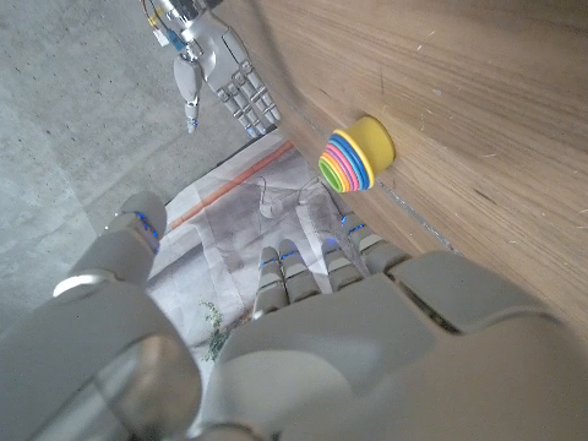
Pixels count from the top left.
Checking: how far is point [72, 168] from my camera right now?

about 0.896 metres

Checking: how far is point [555, 205] from my camera right now?

about 0.187 metres

Checking: how far is point [320, 114] from my camera right now?

about 0.520 metres

